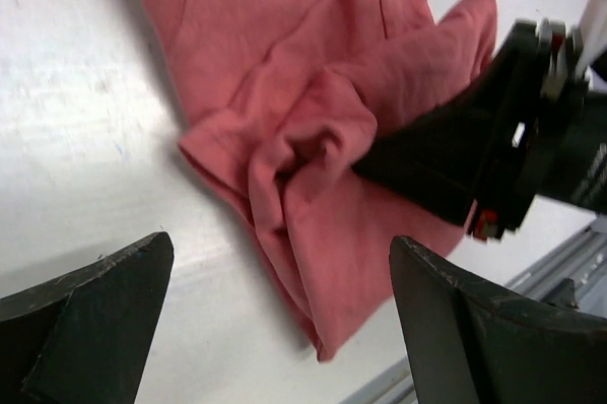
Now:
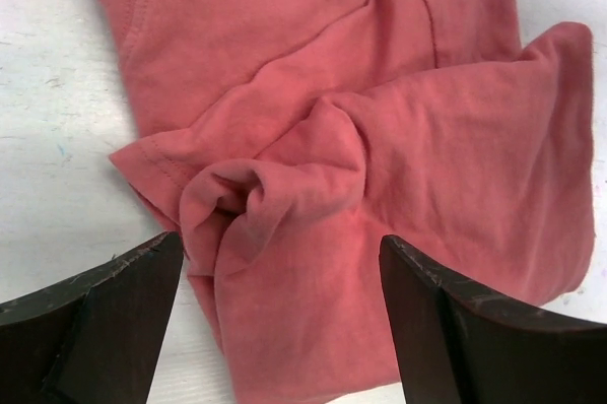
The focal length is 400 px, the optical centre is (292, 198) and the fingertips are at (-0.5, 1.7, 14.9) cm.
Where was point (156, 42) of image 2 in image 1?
[201, 34]
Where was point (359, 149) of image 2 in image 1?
[363, 106]
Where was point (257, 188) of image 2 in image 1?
[326, 140]
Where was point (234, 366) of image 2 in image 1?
[314, 295]
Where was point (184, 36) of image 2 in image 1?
[219, 27]
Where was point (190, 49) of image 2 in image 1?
[223, 39]
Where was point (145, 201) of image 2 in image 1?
[209, 177]
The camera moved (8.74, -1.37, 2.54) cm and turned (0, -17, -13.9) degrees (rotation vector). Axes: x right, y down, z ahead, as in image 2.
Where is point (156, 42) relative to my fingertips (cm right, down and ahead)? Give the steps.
Match in image 1: (201, 34)
Lens distortion: small
Without the rotation = (201, 34) rotated by (0, 17, 13.9) degrees = (362, 33)
Disparity in x = 362 - 156 = 206 px
Pixels from centre = 362 - 292 = 70 px
Depth = (focal length * move right - pixels from centre * move ahead) / disparity = (400 * 8.74 - 70 * 2.54) / 206 = (3496 - 177.8) / 206 = 3318.2 / 206 = 16.1 cm
Right of the camera = (x - centre x) * depth / focal length = (156 - 292) * 16.1 / 400 = -5.5 cm
Down from the camera = (y - centre y) * depth / focal length = (42 - 198) * 16.1 / 400 = -6.3 cm
From the fingertips = (right, down, depth) - fingertips = (-5.5, -6.3, 16.1) - (-0.5, 1.7, 14.9) = (-5.0, -8.0, 1.2) cm
Between the fingers? no
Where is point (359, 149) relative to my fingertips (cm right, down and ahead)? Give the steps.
Match in image 1: (363, 106)
Lens distortion: small
Without the rotation = (363, 106) rotated by (0, 17, 13.9) degrees = (519, 133)
Disparity in x = 519 - 359 = 160 px
Pixels from centre = 519 - 292 = 227 px
Depth = (focal length * move right - pixels from centre * move ahead) / disparity = (400 * 8.74 - 227 * 2.54) / 160 = (3496 - 576.58) / 160 = 2919.42 / 160 = 18.2 cm
Right of the camera = (x - centre x) * depth / focal length = (359 - 292) * 18.2 / 400 = 3.0 cm
Down from the camera = (y - centre y) * depth / focal length = (149 - 198) * 18.2 / 400 = -2.2 cm
From the fingertips = (right, down, depth) - fingertips = (3.0, -2.2, 18.2) - (-0.5, 1.7, 14.9) = (3.5, -3.9, 3.3) cm
Between the fingers? no
